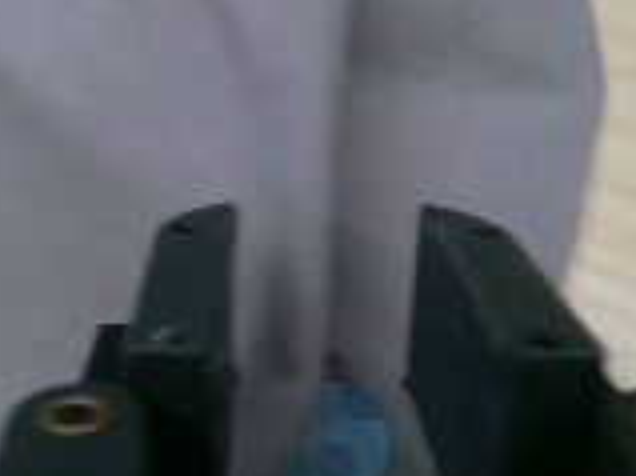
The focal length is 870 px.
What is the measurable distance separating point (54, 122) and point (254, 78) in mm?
30

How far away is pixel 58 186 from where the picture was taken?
0.112 meters

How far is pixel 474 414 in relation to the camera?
0.078 meters

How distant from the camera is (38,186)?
0.112 meters

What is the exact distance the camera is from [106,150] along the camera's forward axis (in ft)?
0.386

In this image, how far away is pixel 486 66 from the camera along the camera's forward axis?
0.145m

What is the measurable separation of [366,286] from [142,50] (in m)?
0.052

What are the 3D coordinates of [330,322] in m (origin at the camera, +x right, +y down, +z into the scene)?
(0.001, 0.010, 0.103)

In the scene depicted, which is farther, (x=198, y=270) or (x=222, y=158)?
(x=222, y=158)

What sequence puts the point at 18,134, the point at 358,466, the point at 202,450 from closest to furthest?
1. the point at 202,450
2. the point at 358,466
3. the point at 18,134

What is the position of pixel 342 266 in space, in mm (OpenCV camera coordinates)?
(3, 4, 114)

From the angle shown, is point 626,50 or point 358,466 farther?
point 626,50

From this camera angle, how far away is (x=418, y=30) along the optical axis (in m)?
0.144

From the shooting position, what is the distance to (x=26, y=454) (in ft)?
0.206

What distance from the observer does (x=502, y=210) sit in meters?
0.127

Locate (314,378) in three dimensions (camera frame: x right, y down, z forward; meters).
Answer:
(-0.001, 0.015, 0.096)

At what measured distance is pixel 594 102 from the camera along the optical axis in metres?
0.150

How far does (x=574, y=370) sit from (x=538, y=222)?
60 millimetres

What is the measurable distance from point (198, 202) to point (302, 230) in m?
0.016

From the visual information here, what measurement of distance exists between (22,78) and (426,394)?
76 millimetres

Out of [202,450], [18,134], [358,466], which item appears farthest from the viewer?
[18,134]
